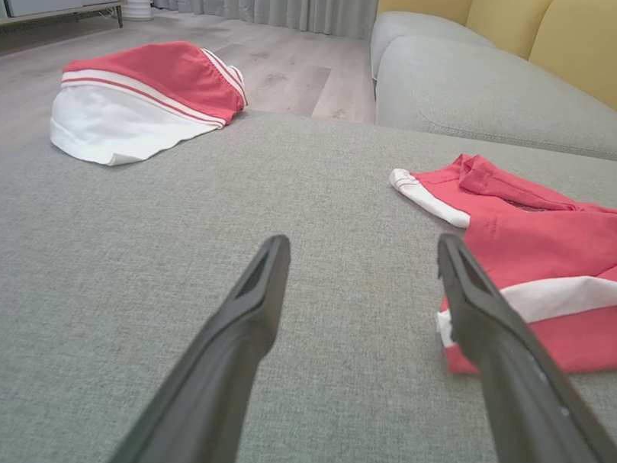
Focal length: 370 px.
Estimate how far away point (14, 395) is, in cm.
15.6
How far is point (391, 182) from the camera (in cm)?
32.0
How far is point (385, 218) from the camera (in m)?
0.284
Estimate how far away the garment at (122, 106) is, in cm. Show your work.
Actual size ≈ 19.8 cm
Endpoints: (50, 123), (242, 80)
Size in pixels = √((242 - 50)² + (123 - 80)²) = 197 px
Depth = focal length · actual size / size in pixels = 370 · 19.8 / 197 = 37.2 cm
